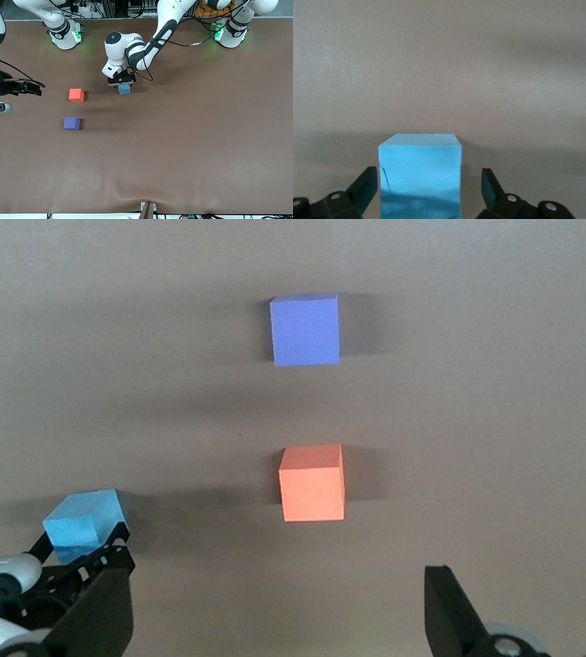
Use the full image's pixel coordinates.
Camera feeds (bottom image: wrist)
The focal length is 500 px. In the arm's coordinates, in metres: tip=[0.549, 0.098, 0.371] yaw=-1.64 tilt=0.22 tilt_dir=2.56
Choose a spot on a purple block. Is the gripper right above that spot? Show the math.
Purple block: pixel (305, 330)
Spot straight below the gripper: (331, 357)
Error right in the image ≈ -0.026 m
Error up in the image ≈ 0.025 m
Image right, in the arm's axes = (cos(yaw), sin(yaw)) = (cos(-1.64), sin(-1.64)) = (-0.069, -0.998)
Image up, in the arm's axes = (-sin(yaw), cos(yaw)) = (0.998, -0.069)
Move = error right * image right + error up * image up = -0.026 * (-0.069, -0.998) + 0.025 * (0.998, -0.069) = (0.027, 0.024) m
Goal = tip + move = (0.549, 0.098) + (0.027, 0.024) = (0.576, 0.122) m
Length of the move = sqrt(0.027^2 + 0.024^2) = 0.036 m
Lined up (within 0.02 m)? 0.036 >= 0.02, so no
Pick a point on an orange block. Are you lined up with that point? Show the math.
Orange block: pixel (311, 484)
Spot straight below the gripper: (331, 357)
Error right in the image ≈ -0.021 m
Error up in the image ≈ -0.133 m
Image right, in the arm's axes = (cos(yaw), sin(yaw)) = (cos(-1.64), sin(-1.64)) = (-0.069, -0.998)
Image up, in the arm's axes = (-sin(yaw), cos(yaw)) = (0.998, -0.069)
Move = error right * image right + error up * image up = -0.021 * (-0.069, -0.998) + (-0.133) * (0.998, -0.069) = (-0.131, 0.030) m
Goal = tip + move = (0.549, 0.098) + (-0.131, 0.030) = (0.418, 0.128) m
Length of the move = sqrt((-0.131)^2 + 0.030^2) = 0.134 m
Lined up (within 0.02 m)? 0.134 >= 0.02, so no
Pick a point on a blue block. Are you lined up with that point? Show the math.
Blue block: pixel (83, 523)
Spot straight below the gripper: (331, 357)
Error right in the image ≈ -0.267 m
Error up in the image ≈ -0.184 m
Image right, in the arm's axes = (cos(yaw), sin(yaw)) = (cos(-1.64), sin(-1.64)) = (-0.069, -0.998)
Image up, in the arm's axes = (-sin(yaw), cos(yaw)) = (0.998, -0.069)
Move = error right * image right + error up * image up = -0.267 * (-0.069, -0.998) + (-0.184) * (0.998, -0.069) = (-0.165, 0.279) m
Goal = tip + move = (0.549, 0.098) + (-0.165, 0.279) = (0.384, 0.377) m
Length of the move = sqrt((-0.165)^2 + 0.279^2) = 0.324 m
Lined up (within 0.02 m)? 0.324 >= 0.02, so no
